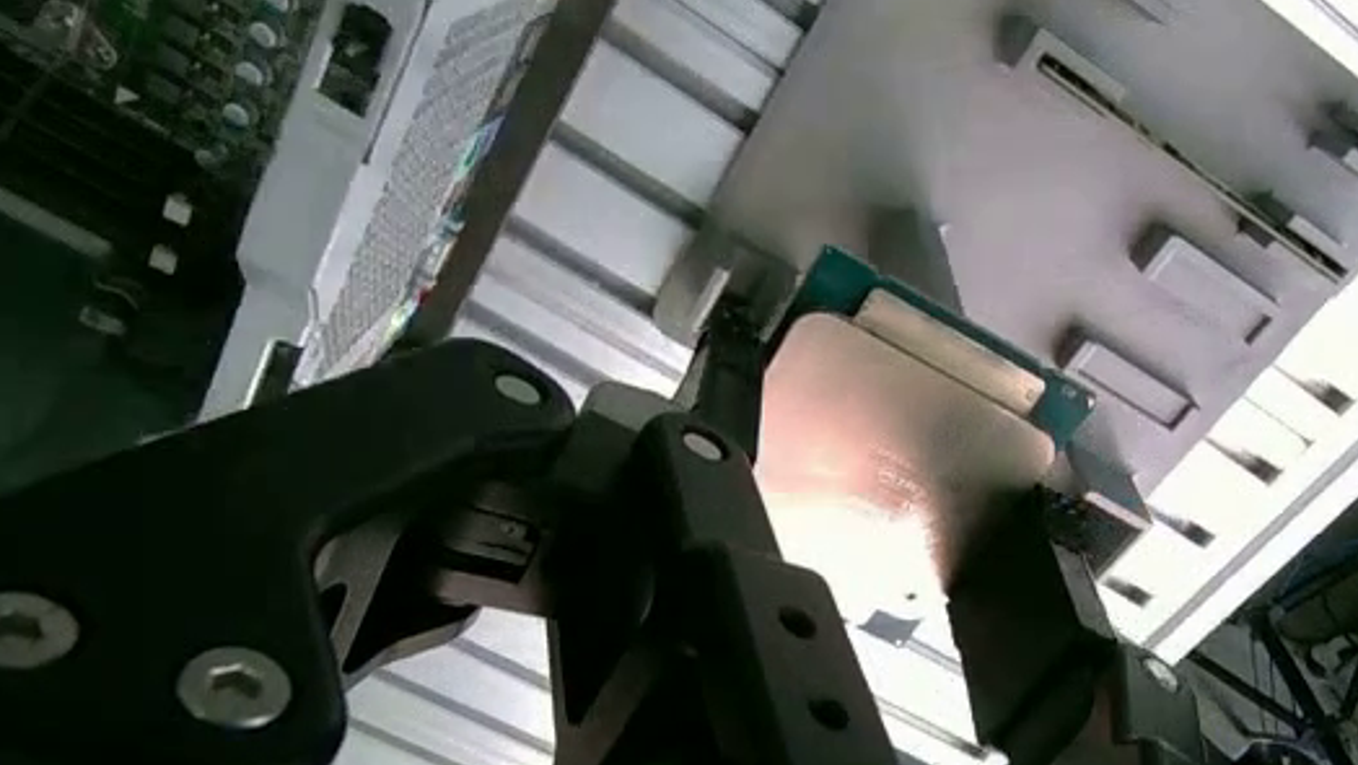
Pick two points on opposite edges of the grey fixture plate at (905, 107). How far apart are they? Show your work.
Actual size ≈ 21.5 cm
Opposite edges: (822, 11), (1319, 305)
Size in pixels = √((1319 - 822)² + (305 - 11)²) = 577 px
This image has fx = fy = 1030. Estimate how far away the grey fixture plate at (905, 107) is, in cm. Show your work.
Distance from the camera = focal length × actual size / size in pixels = 1030 × 21.5 / 577 = 38.4 cm
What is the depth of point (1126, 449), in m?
0.425
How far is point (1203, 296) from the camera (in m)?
0.379
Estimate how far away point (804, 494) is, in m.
0.147
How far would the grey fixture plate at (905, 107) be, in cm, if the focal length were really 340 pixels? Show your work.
Distance from the camera = focal length × actual size / size in pixels = 340 × 21.5 / 577 = 12.7 cm
